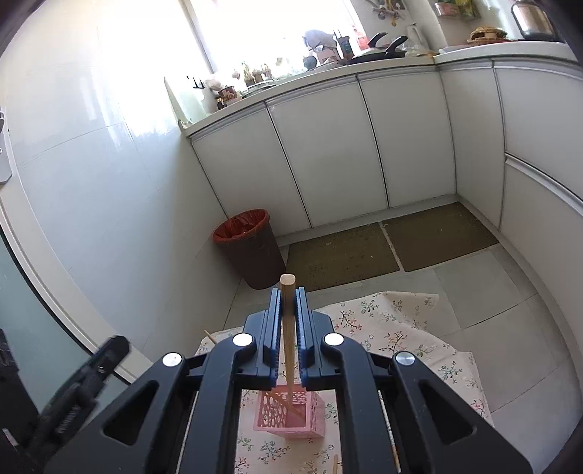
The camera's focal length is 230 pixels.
greater camera distance (pixel (469,161), pixel (406,322)) = pixel (469,161)
pixel (469,161) distance from pixel (292,77) = 45 inches
dist pixel (425,187) to pixel (406,322) = 33 inches
